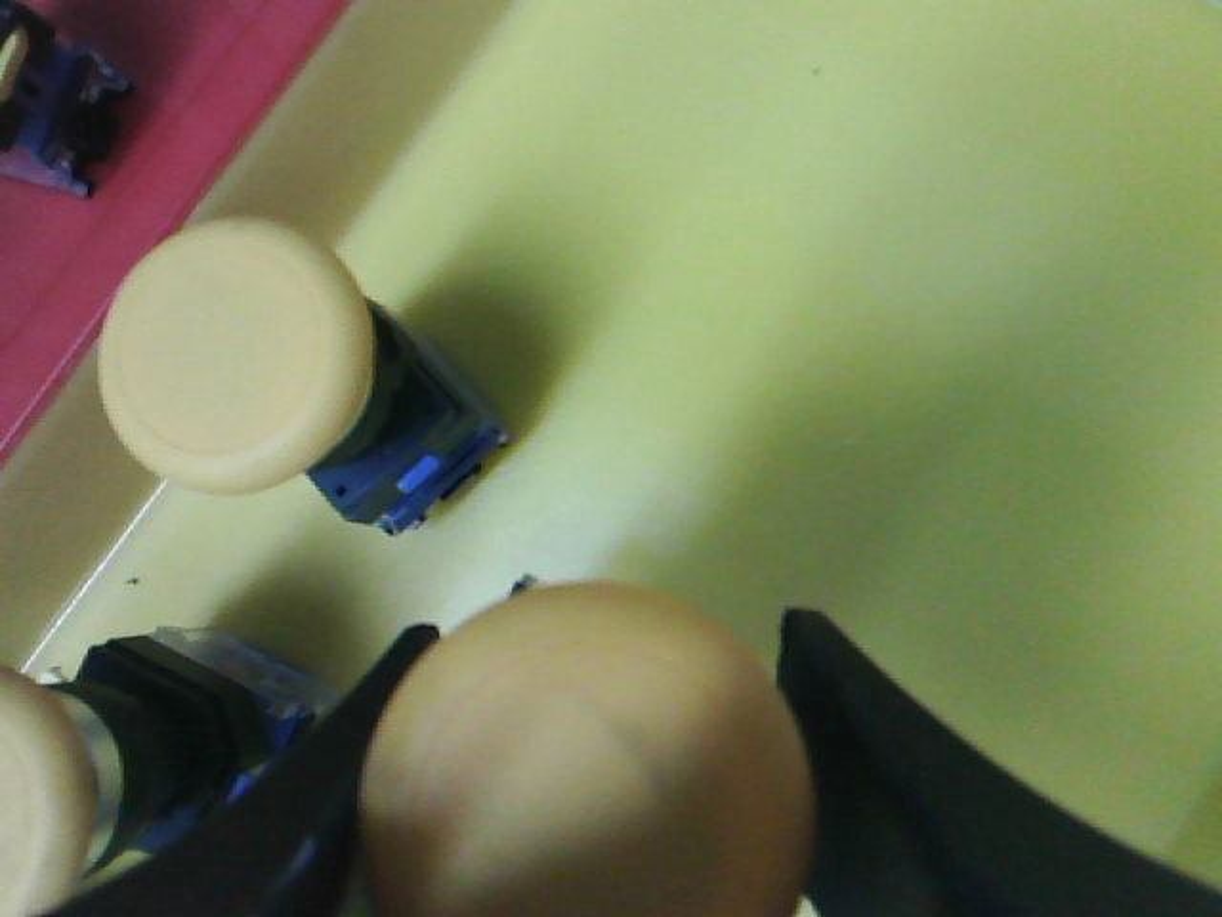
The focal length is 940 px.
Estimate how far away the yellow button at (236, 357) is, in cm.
13.1
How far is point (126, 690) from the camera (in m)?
0.16
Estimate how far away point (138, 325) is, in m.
0.13
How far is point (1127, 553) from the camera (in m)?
0.18
